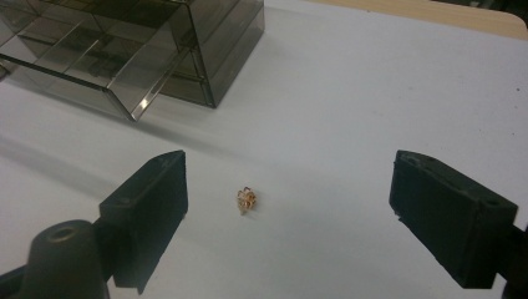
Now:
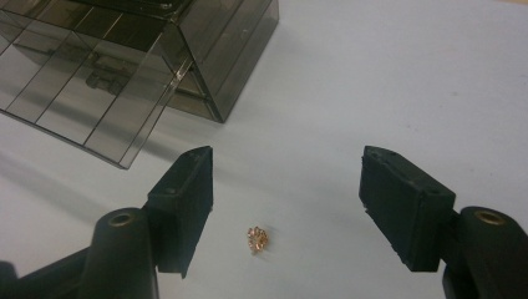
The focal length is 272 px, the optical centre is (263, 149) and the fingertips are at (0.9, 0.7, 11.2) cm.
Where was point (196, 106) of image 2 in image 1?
[191, 90]
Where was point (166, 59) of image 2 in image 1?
[174, 35]
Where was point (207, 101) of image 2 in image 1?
[203, 83]
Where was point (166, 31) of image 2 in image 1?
[178, 11]
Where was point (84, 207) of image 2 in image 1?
[79, 178]
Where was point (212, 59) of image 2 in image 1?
[211, 43]
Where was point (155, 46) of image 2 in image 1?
[166, 24]
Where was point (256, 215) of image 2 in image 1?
[245, 181]
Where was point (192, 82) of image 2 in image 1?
[191, 64]
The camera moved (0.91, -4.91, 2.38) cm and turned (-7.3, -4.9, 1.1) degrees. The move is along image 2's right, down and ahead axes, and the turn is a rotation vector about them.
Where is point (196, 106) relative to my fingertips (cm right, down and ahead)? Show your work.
In image 1: (191, 90)
Lens distortion: small
With the camera's turn undone = (191, 90) rotated by (7.3, 4.9, -1.1) degrees = (212, 55)
Shift in y = 55 − 106 = -51 px
Pixels from centre = 55 − 149 = -94 px
Depth = (focal length × move down − pixels from centre × move ahead) ÷ shift = (272 × (-4.91) − (-94) × 2.38) ÷ (-51) = (-1335.52 − (-223.72)) ÷ (-51) = -1111.8 ÷ (-51) = 21.8 cm
Right of the camera = (x − centre x) × depth ÷ focal length = (196 − 263) × 21.8 ÷ 272 = -5.4 cm
Down from the camera = (y − centre y) × depth ÷ focal length = (106 − 149) × 21.8 ÷ 272 = -3.4 cm
From the fingertips = (right, down, depth) − fingertips = (-5.4, -3.4, 21.8) − (0.9, 0.7, 11.2) = (-6.3, -4.1, 10.6) cm
Between the fingers? no
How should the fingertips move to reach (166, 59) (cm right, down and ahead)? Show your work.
In image 1: (174, 35)
Lens distortion: small
With the camera's turn undone = (174, 35) rotated by (7.3, 4.9, -1.1) degrees = (192, -3)
Shift in y = -3 − 59 = -62 px
Pixels from centre = -3 − 149 = -152 px
Depth = (focal length × move down − pixels from centre × move ahead) ÷ shift = (272 × (-4.91) − (-152) × 2.38) ÷ (-62) = (-1335.52 − (-361.76)) ÷ (-62) = -973.76 ÷ (-62) = 15.7 cm
Right of the camera = (x − centre x) × depth ÷ focal length = (166 − 263) × 15.7 ÷ 272 = -5.6 cm
Down from the camera = (y − centre y) × depth ÷ focal length = (59 − 149) × 15.7 ÷ 272 = -5.2 cm
From the fingertips = (right, down, depth) − fingertips = (-5.6, -5.2, 15.7) − (0.9, 0.7, 11.2) = (-6.5, -5.9, 4.5) cm
Between the fingers? no
